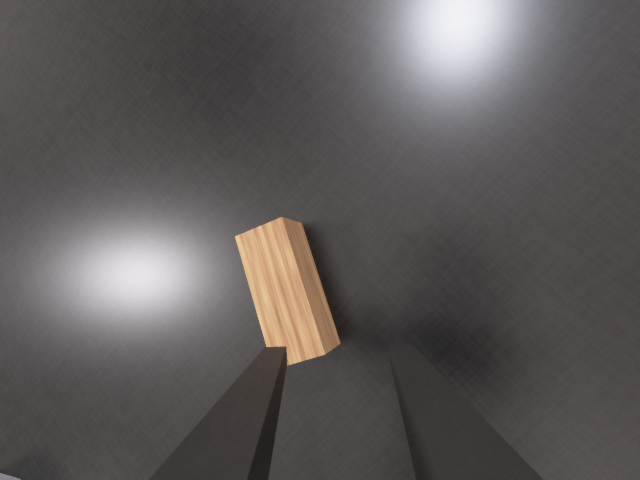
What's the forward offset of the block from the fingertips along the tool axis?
33 mm

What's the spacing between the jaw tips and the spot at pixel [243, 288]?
81 mm

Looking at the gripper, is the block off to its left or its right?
left

